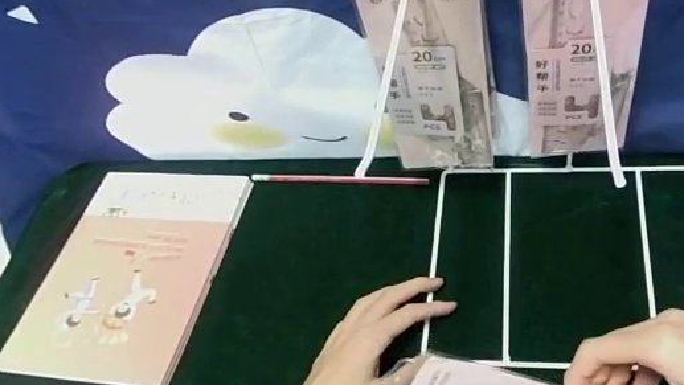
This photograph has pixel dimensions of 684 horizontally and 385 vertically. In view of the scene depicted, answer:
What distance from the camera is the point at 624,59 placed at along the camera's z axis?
1.402ft

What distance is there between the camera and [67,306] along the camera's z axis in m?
0.677

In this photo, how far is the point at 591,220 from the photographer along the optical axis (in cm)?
56.3

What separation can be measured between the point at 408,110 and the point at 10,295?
469mm

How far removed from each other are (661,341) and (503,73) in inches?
10.63

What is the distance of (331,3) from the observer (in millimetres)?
469

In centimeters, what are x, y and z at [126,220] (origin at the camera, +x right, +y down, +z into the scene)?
(-21.7, 3.0, 72.0)

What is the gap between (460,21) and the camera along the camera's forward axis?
0.432 meters

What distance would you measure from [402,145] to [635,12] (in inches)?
9.45

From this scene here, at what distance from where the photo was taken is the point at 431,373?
358 mm

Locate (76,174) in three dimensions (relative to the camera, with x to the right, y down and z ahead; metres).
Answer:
(-0.302, -0.027, 0.813)

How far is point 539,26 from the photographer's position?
421mm

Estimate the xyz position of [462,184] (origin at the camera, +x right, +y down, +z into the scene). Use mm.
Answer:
(122, -9, 629)

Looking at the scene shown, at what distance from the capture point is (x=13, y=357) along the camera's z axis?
25.90 inches

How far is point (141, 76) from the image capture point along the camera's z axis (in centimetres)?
59.1
